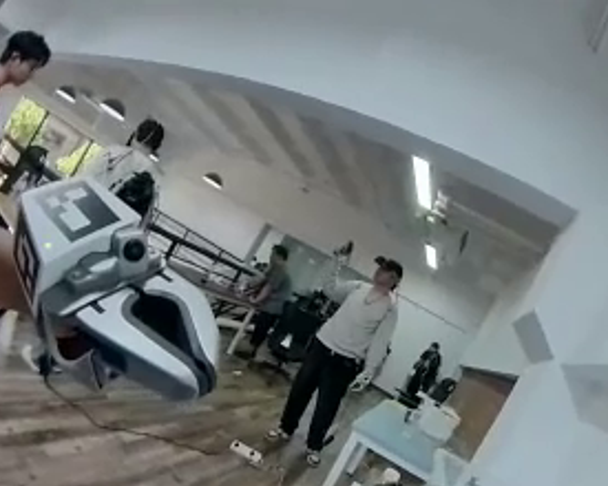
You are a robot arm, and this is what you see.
viewer distance to the point at <423, 436>: 1.84 m
farther of the point at <436, 80> and the point at <109, 392>: The point at <109, 392>
estimated depth of the point at <250, 405>: 3.09 m
3D distance between the point at <436, 80> and the point at <423, 436>: 2.12 m
d(the point at <250, 405>, the point at <279, 389>): 0.91 m
